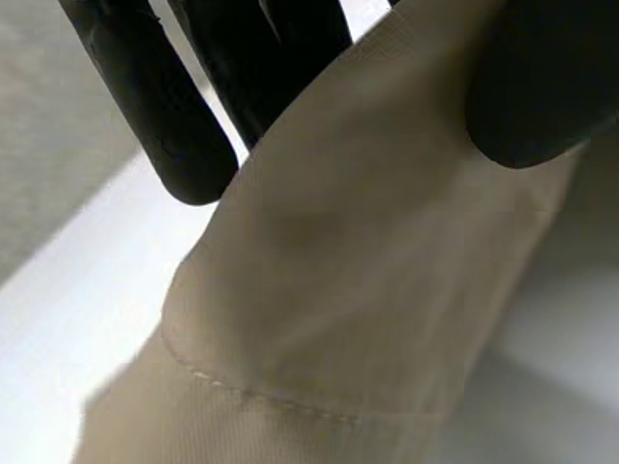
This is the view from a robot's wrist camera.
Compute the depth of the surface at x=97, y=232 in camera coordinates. around 0.611 metres
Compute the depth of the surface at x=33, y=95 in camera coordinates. around 0.655 metres
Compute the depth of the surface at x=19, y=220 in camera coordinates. around 0.678 metres
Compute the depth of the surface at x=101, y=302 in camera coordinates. around 0.484 metres
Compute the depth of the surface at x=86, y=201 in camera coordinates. around 0.704 metres
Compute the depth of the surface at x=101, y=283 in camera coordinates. around 0.509 metres
